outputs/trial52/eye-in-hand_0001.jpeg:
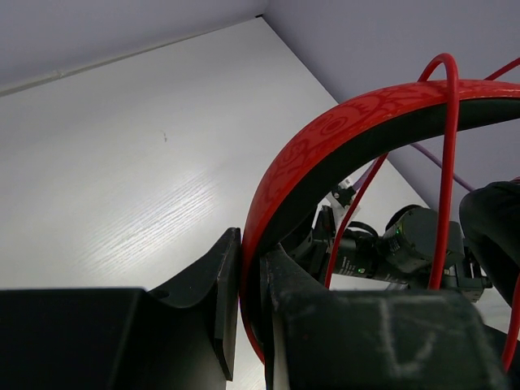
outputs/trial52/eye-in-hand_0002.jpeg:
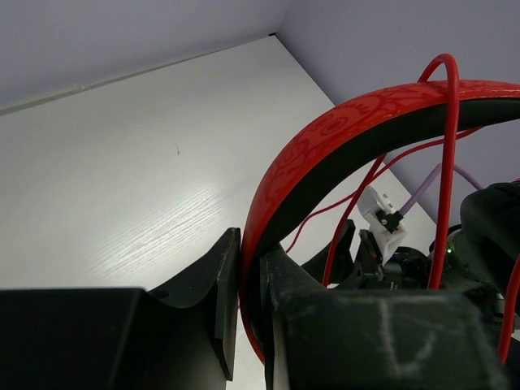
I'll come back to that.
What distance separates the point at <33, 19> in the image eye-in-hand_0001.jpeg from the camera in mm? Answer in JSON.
{"estimate_mm": 468}

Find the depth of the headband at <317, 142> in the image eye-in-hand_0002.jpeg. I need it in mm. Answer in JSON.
{"estimate_mm": 99}

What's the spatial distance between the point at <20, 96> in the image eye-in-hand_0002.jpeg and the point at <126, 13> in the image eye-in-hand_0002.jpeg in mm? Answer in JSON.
{"estimate_mm": 230}

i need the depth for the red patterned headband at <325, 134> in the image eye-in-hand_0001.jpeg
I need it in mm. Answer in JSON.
{"estimate_mm": 100}

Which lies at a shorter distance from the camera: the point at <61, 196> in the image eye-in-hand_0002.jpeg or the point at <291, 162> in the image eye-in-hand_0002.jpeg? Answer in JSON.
{"estimate": "point at <291, 162> in the image eye-in-hand_0002.jpeg"}

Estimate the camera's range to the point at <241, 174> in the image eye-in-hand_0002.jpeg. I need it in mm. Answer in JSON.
{"estimate_mm": 649}

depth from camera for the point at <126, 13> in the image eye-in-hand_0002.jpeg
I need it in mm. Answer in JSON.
{"estimate_mm": 534}

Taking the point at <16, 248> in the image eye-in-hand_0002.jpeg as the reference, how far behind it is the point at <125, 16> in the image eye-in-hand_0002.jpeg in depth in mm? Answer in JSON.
{"estimate_mm": 87}

